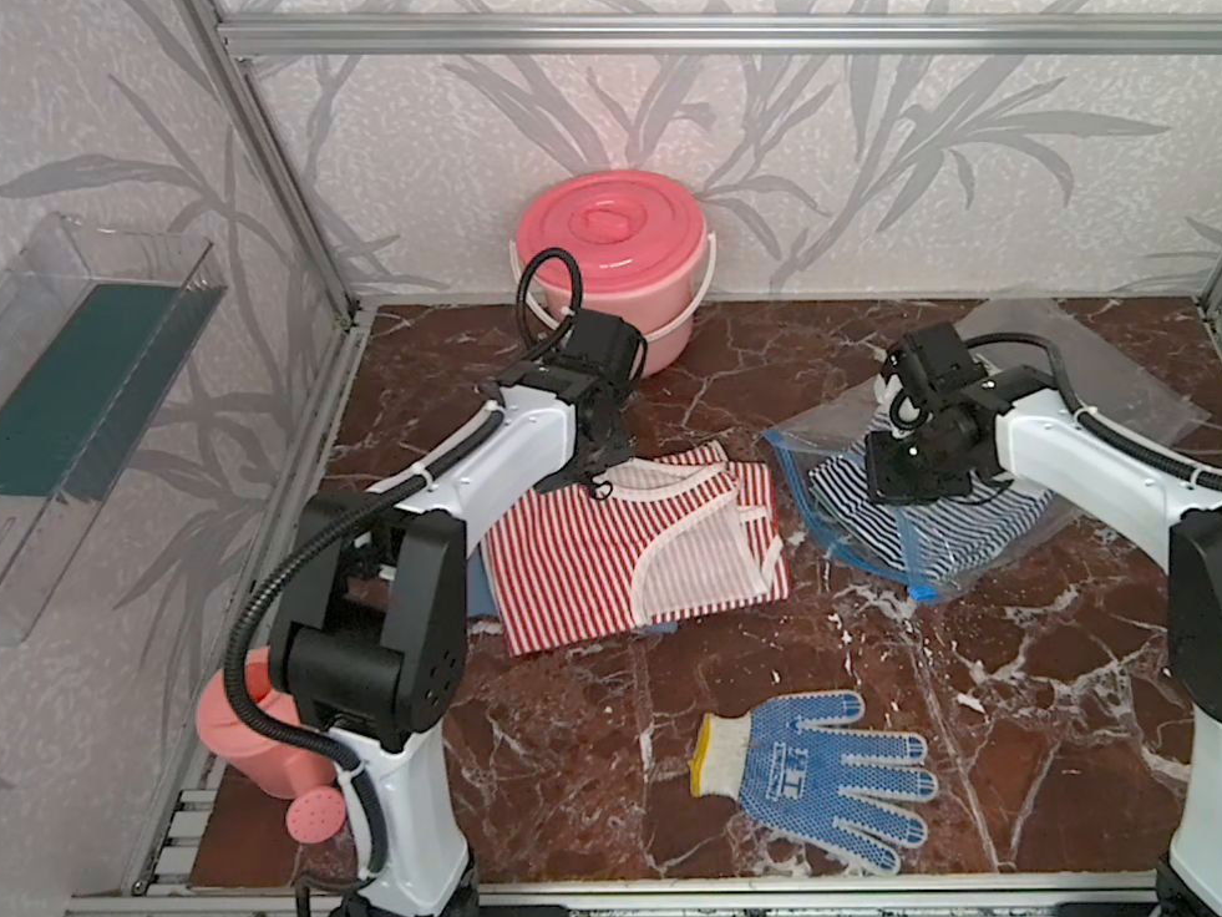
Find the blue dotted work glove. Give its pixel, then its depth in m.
(795, 765), 0.846 m
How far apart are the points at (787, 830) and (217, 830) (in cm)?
51.2
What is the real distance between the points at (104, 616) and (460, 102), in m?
0.628
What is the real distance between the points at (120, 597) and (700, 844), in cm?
57.7
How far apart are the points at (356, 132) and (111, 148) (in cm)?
27.9
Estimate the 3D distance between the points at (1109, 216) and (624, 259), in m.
0.632
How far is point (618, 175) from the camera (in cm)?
113.0
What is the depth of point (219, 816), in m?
0.832
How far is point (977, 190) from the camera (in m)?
1.147
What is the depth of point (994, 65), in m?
1.017
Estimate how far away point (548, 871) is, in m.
0.796
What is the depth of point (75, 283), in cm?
79.0
